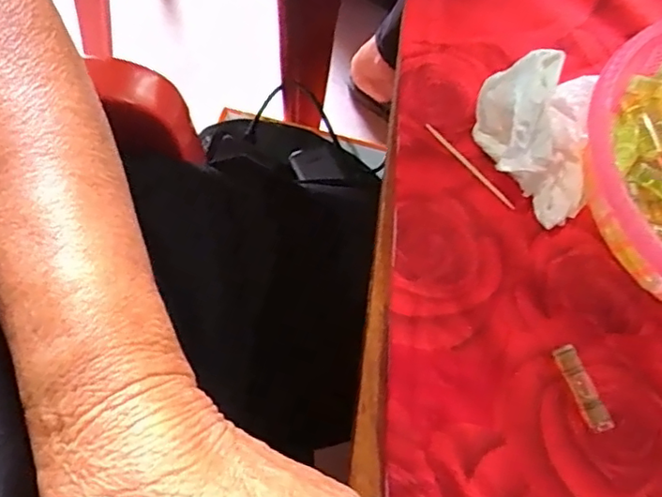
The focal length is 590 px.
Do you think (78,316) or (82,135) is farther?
(82,135)

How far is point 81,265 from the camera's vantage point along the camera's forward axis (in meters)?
0.176

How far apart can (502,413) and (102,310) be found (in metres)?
0.183

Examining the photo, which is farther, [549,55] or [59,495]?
[549,55]

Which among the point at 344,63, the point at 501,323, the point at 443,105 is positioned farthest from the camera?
the point at 344,63

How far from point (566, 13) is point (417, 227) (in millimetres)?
175

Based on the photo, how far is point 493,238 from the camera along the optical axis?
30.0cm

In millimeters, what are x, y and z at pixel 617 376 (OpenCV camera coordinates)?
(136, 61, 280)

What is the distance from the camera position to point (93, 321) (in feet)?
0.551

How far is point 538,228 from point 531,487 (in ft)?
0.408

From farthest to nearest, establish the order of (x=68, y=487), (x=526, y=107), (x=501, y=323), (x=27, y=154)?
(x=501, y=323), (x=526, y=107), (x=27, y=154), (x=68, y=487)

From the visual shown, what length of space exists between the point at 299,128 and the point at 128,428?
23.67 inches

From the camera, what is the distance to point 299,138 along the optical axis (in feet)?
2.371

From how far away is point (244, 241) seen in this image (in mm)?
387

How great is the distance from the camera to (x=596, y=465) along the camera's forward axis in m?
0.266

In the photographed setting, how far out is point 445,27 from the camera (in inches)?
13.53

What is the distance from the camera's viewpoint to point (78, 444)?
15.6cm

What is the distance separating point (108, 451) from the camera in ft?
0.508

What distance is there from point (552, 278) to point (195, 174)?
21.9 cm

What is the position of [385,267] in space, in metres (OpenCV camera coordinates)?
(0.027, 0.009, 0.291)

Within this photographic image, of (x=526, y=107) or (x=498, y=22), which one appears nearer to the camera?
(x=526, y=107)

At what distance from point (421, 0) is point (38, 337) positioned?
283 mm

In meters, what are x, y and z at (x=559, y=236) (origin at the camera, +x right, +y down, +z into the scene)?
(0.117, -0.006, 0.303)
